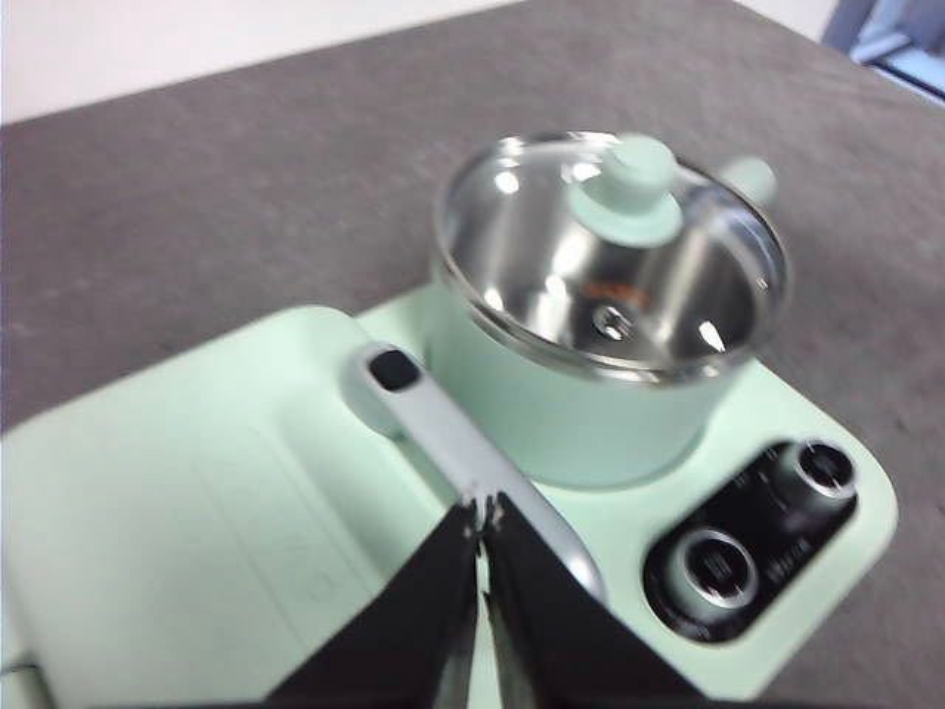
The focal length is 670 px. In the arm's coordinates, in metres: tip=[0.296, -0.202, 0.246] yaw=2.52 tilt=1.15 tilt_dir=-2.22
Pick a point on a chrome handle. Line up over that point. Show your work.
Chrome handle: pixel (473, 470)
Where the gripper would land: below the picture
Offset right in the picture ≈ 0.001 m
Offset up in the picture ≈ 0.074 m
Picture right, in the arm's axes = (cos(yaw), sin(yaw)) = (cos(2.52), sin(2.52)) = (-0.813, 0.582)
Picture up, in the arm's axes = (-sin(yaw), cos(yaw)) = (-0.582, -0.813)
Move = offset right · picture right + offset up · picture up = 0.001 · (-0.813, 0.582) + 0.074 · (-0.582, -0.813) = (-0.044, -0.060) m
New position = tip + move = (0.296, -0.202) + (-0.044, -0.060) = (0.252, -0.262) m
Length of the move = √((-0.044)² + (-0.060)²) = 0.074 m
Lined up to begin with (within 0.02 m)? 0.074 ≥ 0.02, so no
